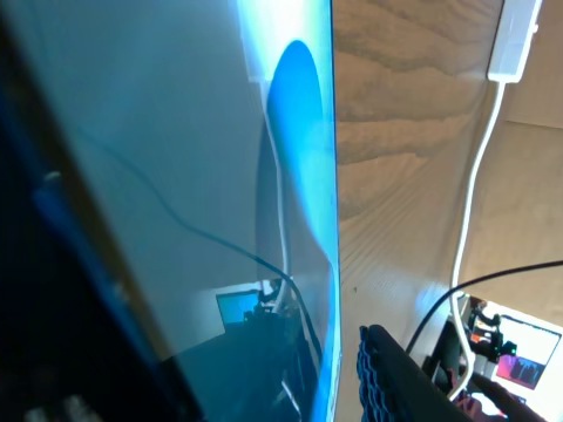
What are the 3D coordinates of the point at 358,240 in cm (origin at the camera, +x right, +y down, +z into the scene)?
(3.0, 1.2, 14.9)

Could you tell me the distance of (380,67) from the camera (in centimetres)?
12.2

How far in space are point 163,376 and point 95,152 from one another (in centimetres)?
4.4

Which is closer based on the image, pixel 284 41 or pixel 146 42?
pixel 146 42

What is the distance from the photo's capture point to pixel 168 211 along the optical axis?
0.064 metres

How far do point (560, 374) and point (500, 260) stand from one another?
7.663ft

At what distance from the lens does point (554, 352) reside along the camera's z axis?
7.711ft

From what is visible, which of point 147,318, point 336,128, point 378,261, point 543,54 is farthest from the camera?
point 543,54

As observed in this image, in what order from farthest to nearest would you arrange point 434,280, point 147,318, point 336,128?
1. point 434,280
2. point 336,128
3. point 147,318

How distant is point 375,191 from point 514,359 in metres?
2.792

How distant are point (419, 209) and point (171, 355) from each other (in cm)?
19.6

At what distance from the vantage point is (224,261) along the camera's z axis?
3.10 inches

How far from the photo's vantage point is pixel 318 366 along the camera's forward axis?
135 mm

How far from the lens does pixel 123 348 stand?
0.211ft

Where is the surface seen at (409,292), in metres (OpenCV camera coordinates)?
(0.098, 0.062, 0.284)

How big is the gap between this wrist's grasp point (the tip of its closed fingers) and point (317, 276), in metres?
0.028

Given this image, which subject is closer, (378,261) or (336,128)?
(336,128)

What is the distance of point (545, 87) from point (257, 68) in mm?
811

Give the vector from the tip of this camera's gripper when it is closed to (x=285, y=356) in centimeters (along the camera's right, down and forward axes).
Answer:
(-0.4, 0.9, 1.6)

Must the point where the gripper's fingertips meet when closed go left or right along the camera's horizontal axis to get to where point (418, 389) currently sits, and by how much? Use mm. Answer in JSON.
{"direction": "right", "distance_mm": 18}

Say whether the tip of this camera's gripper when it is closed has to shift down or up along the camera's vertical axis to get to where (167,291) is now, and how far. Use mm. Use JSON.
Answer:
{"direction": "up", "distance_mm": 20}

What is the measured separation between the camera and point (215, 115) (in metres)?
0.067

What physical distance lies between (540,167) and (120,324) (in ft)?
2.820

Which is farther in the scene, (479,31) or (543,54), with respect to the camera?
(543,54)

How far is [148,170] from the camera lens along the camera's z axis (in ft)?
0.195

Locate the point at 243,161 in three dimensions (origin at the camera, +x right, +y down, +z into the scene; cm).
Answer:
(-0.7, -1.0, 7.6)

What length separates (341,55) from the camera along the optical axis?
3.88 inches
